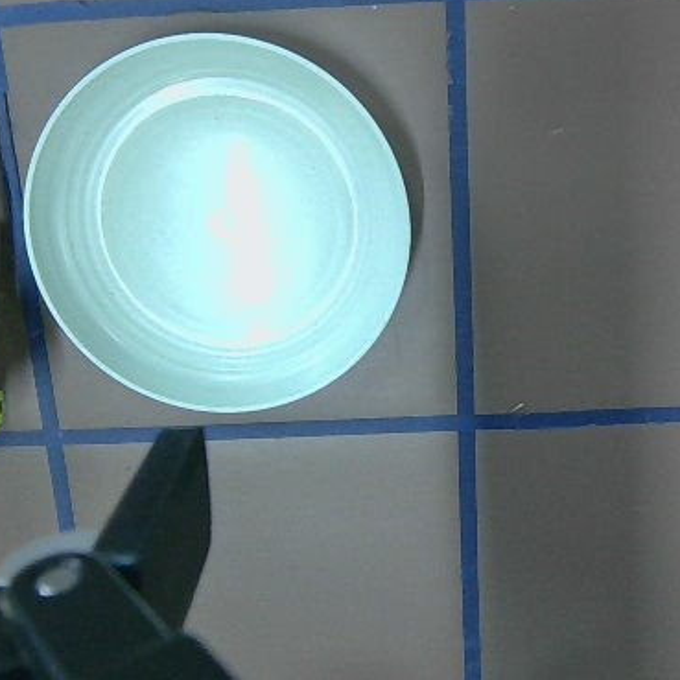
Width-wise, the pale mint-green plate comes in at 19.5 cm.
